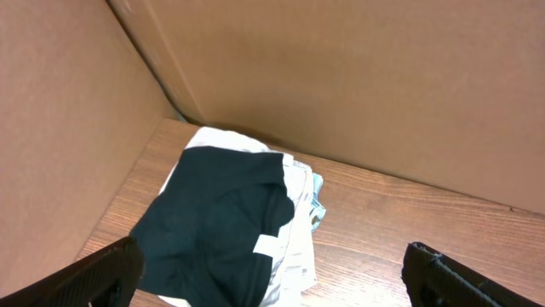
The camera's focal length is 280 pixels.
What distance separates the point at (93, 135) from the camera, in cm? 45.2 centimetres.
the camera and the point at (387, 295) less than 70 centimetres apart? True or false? True.
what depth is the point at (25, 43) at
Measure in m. 0.328 metres.
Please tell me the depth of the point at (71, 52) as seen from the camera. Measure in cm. 38.3 centimetres.
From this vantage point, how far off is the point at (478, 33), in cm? 24.9 centimetres.
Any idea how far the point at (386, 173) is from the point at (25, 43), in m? 0.597 metres.
